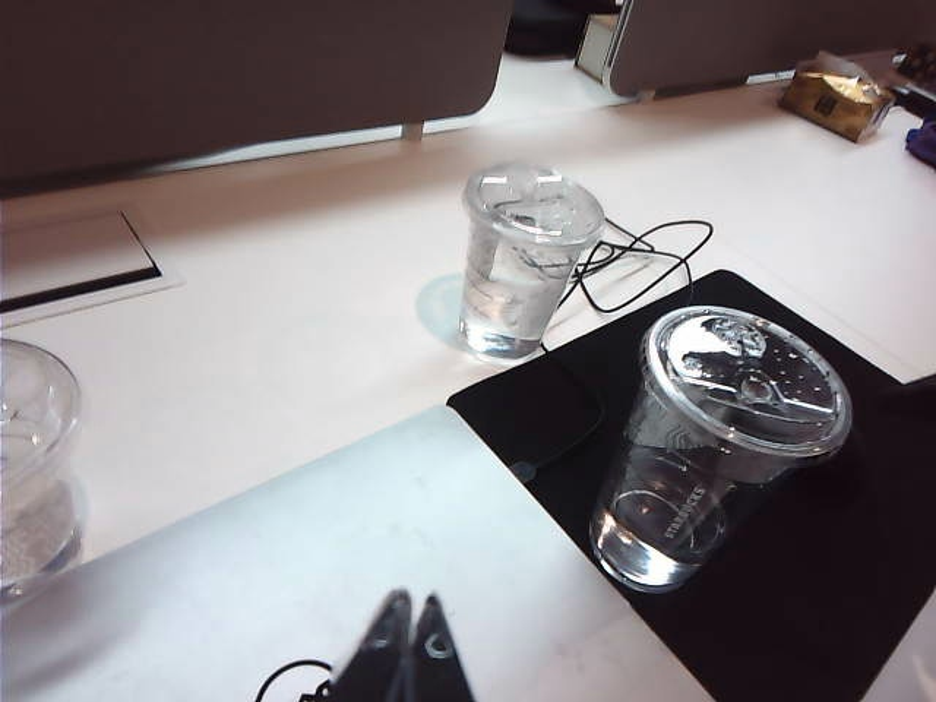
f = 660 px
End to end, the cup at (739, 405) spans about 149 millimeters.
